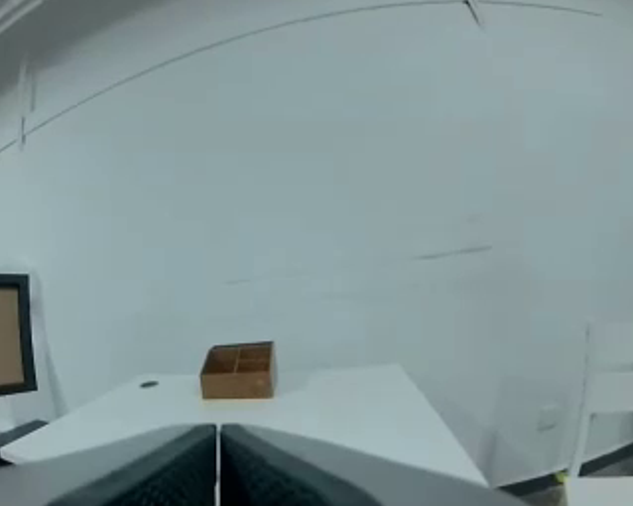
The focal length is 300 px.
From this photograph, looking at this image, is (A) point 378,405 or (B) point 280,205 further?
(B) point 280,205

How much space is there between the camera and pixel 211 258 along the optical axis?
1136 millimetres

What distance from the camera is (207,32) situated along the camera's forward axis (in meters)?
1.206

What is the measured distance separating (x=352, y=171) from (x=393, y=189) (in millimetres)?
165

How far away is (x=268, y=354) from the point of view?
2.736 ft

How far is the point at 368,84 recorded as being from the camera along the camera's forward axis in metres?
1.181

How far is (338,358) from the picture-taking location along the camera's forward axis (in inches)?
43.97

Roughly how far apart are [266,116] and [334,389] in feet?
3.374

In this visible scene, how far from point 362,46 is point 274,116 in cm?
48.7

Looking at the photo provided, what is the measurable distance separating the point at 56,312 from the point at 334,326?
1.371 m

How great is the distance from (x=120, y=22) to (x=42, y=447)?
2017 millimetres

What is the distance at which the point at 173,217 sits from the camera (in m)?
1.146

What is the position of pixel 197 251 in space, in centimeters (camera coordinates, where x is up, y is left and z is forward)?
(1.2, 47.1, 113.8)

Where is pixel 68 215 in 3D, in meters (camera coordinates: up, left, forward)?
(0.219, 1.208, 1.150)

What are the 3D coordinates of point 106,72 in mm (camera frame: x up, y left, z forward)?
(1009, 1028, 1203)

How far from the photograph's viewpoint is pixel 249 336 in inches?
43.99

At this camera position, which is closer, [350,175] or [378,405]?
[378,405]

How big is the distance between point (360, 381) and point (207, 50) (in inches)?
58.09

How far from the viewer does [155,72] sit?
119.5 cm

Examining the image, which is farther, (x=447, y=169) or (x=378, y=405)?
(x=447, y=169)

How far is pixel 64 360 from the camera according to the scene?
110.4 cm
